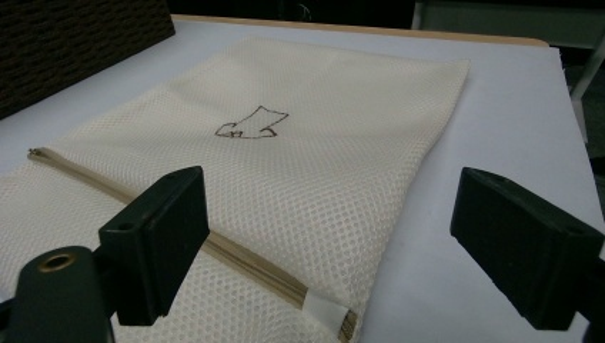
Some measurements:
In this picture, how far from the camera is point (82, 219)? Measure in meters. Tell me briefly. 0.210m, roughly.
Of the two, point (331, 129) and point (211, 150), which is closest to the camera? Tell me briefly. Point (211, 150), by the look of it.
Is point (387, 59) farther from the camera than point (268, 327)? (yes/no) yes
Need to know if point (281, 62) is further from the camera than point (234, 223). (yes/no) yes
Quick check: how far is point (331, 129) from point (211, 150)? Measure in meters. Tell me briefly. The distance is about 0.102m.
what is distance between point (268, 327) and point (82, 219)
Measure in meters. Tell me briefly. I'd say 0.153m.
